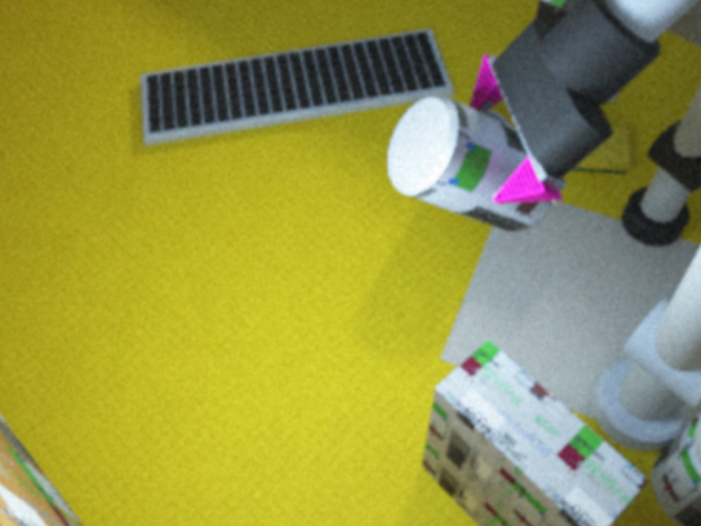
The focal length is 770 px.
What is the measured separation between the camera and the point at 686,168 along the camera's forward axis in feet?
2.69

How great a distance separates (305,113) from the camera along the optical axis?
1.05 m

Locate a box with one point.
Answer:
(524,465)

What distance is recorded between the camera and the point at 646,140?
1.02 meters

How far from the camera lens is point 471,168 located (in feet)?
1.73

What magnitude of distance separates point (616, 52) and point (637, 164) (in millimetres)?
574

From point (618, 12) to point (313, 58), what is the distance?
26.93 inches

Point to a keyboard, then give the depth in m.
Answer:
(292, 86), 1.068 m

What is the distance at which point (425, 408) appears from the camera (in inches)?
33.04

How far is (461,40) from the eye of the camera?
1.13m

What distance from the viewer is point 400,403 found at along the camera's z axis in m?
0.84

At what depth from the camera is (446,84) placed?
106.7 centimetres

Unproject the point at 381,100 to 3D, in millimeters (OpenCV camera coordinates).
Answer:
(43, -226, 1054)

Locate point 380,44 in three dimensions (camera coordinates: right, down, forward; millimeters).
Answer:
(43, -320, 1108)
